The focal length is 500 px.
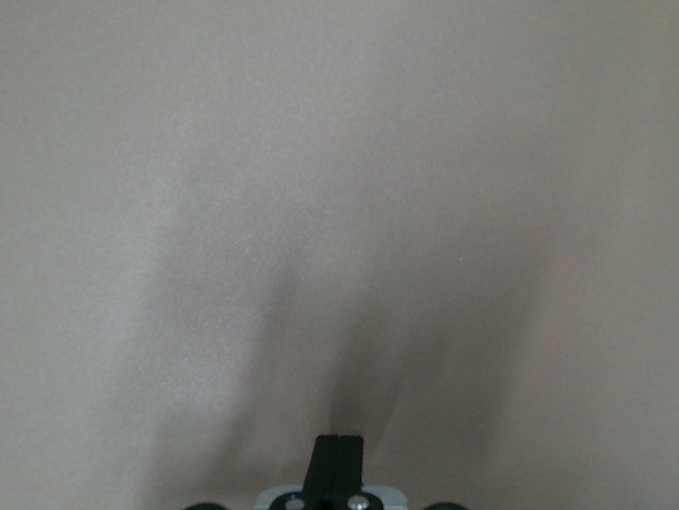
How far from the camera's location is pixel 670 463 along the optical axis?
0.490 ft

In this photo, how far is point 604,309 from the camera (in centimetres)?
15.0

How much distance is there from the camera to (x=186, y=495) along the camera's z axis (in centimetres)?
13.6

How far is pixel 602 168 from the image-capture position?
152 mm

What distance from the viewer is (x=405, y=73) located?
5.82 inches

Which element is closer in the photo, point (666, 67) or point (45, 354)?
point (45, 354)

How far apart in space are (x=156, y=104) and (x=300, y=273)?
0.061 meters

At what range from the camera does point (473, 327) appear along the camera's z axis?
146 mm

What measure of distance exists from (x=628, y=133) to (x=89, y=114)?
0.525 feet

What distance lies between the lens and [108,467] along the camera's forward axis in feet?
0.442

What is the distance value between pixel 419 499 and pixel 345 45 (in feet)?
0.443

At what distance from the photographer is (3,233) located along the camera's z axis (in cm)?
13.5

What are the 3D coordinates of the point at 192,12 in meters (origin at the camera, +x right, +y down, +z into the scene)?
(-0.041, -0.068, 0.143)

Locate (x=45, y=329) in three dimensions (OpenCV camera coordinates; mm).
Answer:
(-78, 20, 135)

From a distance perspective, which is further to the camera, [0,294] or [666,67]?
[666,67]

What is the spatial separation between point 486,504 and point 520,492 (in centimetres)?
1.1

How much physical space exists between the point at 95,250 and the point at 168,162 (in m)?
0.031

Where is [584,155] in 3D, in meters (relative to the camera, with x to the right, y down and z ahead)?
(0.077, -0.031, 0.152)

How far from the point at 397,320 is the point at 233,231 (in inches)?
2.09

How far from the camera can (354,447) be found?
0.482ft
